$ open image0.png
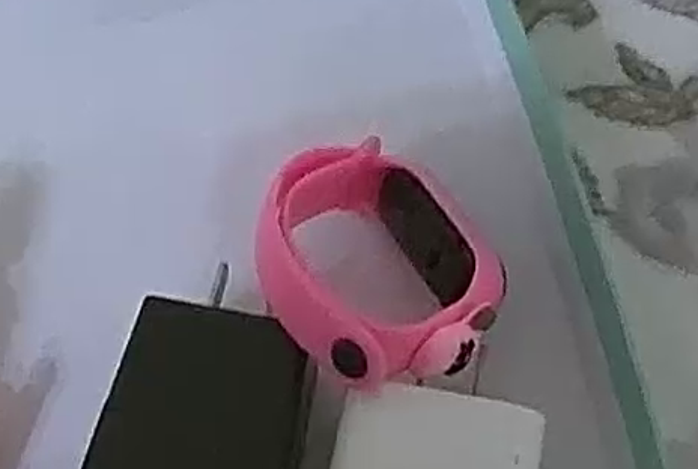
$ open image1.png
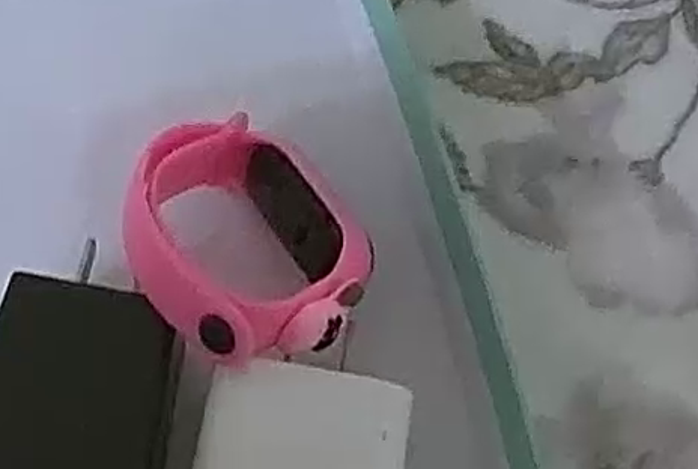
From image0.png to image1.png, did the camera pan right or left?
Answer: Right.
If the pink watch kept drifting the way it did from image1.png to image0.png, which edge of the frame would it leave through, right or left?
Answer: Right.
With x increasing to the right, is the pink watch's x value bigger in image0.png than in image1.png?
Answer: Yes.
